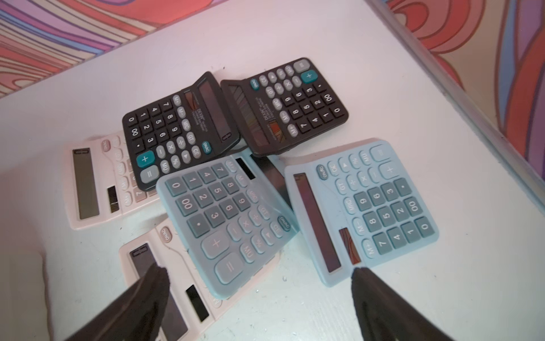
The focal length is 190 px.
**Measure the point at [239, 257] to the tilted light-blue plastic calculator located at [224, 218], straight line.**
1.5in

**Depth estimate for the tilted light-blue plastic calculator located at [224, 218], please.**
7.5in

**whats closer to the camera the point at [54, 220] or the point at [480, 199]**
the point at [480, 199]

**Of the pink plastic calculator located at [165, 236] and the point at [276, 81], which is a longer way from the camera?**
the point at [276, 81]

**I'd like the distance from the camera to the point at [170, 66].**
13.3in

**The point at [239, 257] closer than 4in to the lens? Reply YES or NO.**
NO

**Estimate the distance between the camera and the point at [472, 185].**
8.9in

